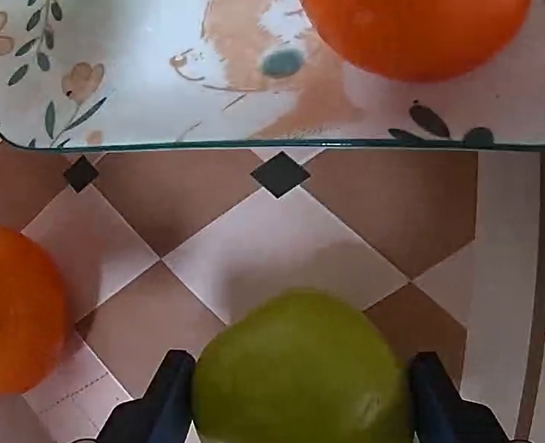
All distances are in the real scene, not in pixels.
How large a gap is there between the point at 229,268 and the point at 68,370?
86 mm

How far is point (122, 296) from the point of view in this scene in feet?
0.542

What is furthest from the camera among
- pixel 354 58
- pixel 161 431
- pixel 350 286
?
pixel 350 286

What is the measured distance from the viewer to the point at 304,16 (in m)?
0.145

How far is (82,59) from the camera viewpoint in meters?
0.173

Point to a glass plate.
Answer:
(124,107)

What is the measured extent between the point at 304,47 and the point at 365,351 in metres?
0.096

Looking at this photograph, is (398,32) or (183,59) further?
(183,59)

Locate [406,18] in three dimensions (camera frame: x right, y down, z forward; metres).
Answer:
(0.029, -0.046, 0.094)

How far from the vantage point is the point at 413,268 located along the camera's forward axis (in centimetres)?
13.4

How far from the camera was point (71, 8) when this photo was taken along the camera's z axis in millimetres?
179

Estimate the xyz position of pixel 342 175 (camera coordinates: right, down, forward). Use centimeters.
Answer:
(2.2, -1.4, 14.4)

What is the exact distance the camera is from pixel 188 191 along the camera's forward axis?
16.0cm

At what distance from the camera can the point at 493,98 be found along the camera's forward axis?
0.379 feet

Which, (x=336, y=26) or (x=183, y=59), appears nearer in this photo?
(x=336, y=26)

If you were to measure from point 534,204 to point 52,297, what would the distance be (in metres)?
0.163

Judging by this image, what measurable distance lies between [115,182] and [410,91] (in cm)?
11.2

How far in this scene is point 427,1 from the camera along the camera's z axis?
9.0cm
